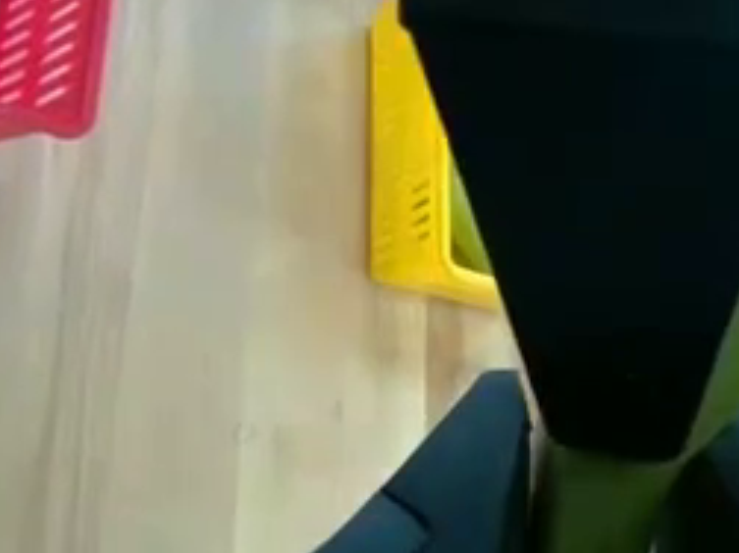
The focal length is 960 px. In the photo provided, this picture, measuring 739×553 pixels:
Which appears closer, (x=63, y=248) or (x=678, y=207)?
(x=678, y=207)

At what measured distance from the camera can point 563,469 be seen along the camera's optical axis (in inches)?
3.16

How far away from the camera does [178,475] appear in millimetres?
323

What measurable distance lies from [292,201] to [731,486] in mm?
317

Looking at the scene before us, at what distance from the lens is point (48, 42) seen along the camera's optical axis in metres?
0.288

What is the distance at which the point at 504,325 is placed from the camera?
0.443 meters

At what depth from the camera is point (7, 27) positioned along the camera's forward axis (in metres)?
0.306

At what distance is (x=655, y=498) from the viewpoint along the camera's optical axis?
81mm

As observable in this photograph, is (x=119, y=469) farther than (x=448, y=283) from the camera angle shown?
No

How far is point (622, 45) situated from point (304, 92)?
35.6 centimetres

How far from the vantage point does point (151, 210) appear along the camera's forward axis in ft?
1.113

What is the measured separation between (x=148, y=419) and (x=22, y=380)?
1.63 inches

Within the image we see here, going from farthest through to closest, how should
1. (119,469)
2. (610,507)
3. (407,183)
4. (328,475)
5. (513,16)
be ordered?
(407,183)
(328,475)
(119,469)
(610,507)
(513,16)

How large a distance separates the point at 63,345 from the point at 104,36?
0.096m

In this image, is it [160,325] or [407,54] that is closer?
[160,325]

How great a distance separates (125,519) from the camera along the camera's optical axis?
308 mm

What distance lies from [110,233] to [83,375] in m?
0.048

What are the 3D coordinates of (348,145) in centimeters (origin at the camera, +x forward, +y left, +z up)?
(40.8, 0.7, 5.6)

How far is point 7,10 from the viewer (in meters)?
0.309

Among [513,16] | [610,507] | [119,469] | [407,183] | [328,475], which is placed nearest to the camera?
[513,16]

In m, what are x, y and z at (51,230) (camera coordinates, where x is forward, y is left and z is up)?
(0.315, 0.099, 0.015)

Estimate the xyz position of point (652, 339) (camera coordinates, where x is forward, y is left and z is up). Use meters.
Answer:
(0.067, -0.021, -0.005)
